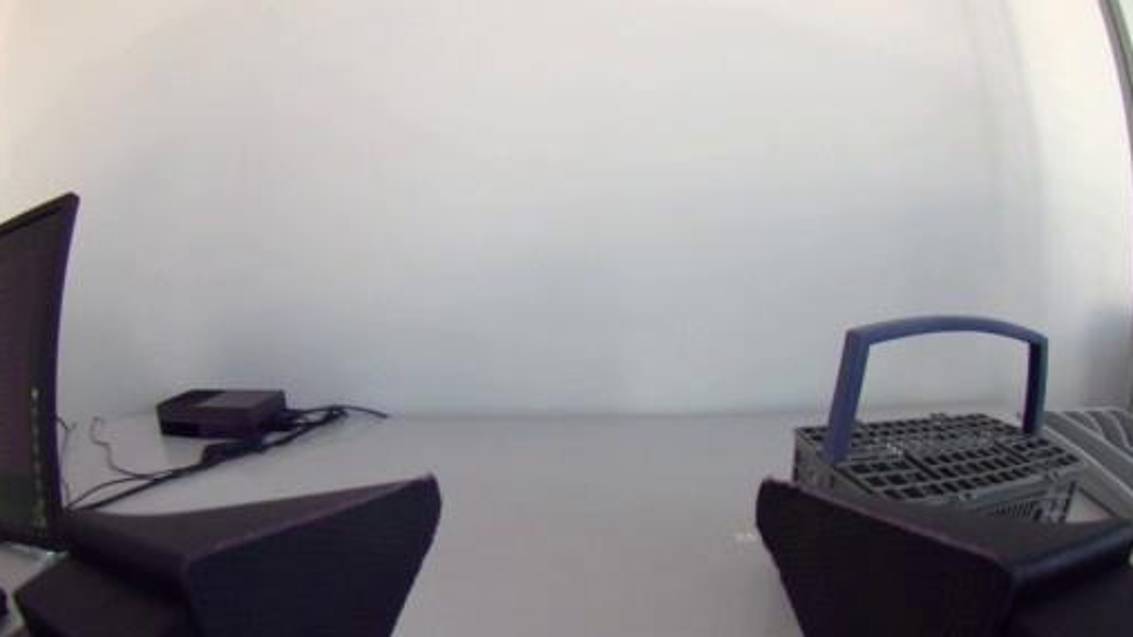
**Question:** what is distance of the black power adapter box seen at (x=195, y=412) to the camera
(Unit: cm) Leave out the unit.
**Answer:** 64.1

